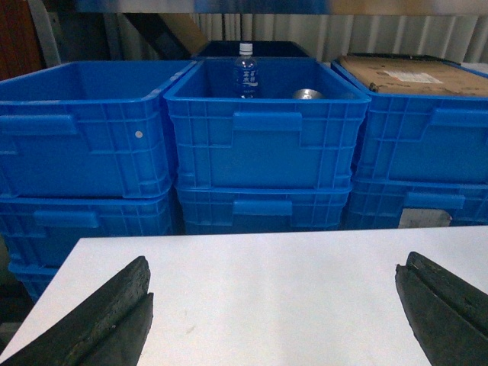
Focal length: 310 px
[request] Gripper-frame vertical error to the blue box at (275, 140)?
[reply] down by 4.3 inches
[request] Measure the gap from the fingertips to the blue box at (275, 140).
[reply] 15.8 inches
